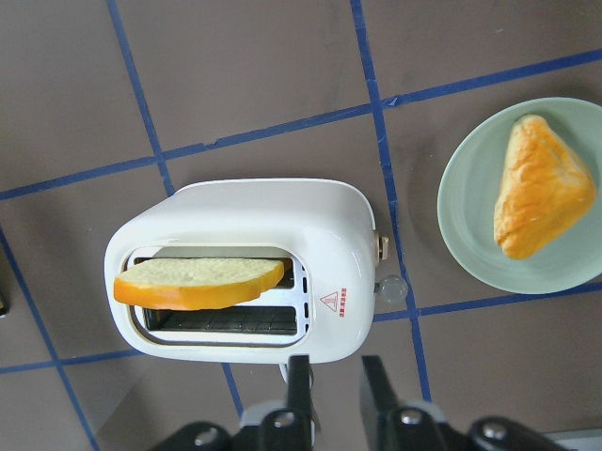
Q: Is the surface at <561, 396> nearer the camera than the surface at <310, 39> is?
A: Nope.
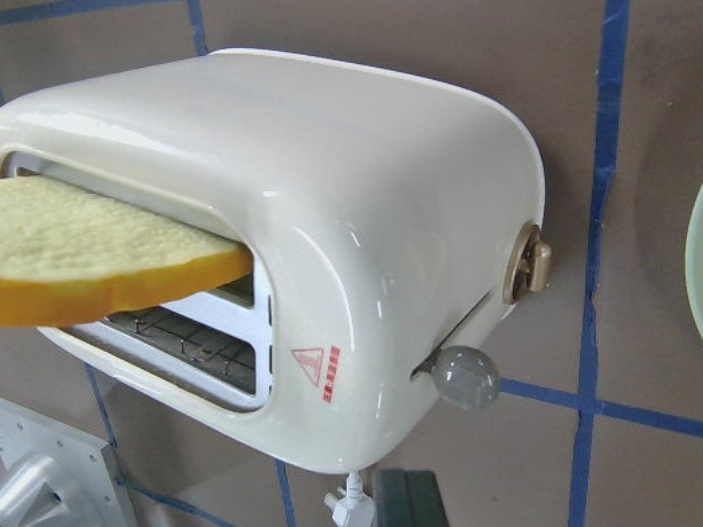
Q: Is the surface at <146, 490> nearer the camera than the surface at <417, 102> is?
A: Nope.
